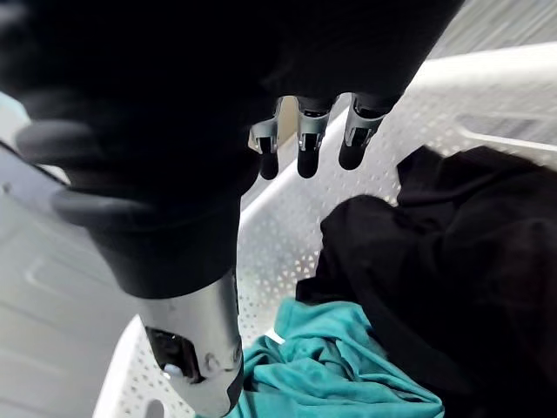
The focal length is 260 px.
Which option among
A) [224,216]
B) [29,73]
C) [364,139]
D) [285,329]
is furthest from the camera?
[285,329]

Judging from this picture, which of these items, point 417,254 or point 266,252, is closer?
point 417,254

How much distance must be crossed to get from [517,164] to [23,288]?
53.0cm

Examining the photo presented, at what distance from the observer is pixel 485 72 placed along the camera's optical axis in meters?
0.17

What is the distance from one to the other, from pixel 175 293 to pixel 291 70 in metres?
0.06

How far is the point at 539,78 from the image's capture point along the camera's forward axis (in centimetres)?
14.7

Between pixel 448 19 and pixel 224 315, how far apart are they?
0.08m

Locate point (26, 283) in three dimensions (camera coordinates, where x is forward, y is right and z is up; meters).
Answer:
(0.341, -0.326, -0.086)

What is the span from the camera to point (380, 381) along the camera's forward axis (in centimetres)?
16.4

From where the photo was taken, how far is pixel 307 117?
0.13 m

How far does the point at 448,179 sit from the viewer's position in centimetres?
21.2

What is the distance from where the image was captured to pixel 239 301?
273 mm

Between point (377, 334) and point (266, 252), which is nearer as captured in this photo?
point (377, 334)

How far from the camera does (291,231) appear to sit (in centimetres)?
26.5

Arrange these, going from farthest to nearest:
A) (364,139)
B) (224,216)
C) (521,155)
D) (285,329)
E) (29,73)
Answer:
(285,329) > (521,155) > (364,139) > (224,216) > (29,73)

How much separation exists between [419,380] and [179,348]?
0.507 ft

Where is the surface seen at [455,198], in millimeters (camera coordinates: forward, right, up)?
(197, 137, 15)

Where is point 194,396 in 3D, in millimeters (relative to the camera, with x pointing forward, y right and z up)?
(86, -26, -59)

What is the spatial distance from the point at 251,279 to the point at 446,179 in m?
0.20

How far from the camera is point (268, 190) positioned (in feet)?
0.81

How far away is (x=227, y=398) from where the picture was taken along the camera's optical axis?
96 millimetres

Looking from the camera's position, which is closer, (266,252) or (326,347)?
(326,347)

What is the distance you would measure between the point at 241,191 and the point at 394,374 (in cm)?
17.0
